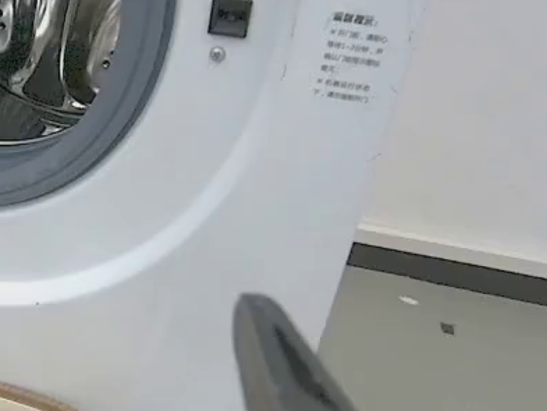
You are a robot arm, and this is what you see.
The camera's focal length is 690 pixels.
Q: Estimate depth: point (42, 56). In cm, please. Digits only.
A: 82.2
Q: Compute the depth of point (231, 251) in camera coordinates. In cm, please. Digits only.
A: 46.3
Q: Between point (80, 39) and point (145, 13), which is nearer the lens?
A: point (145, 13)
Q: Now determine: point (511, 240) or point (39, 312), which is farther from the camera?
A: point (511, 240)
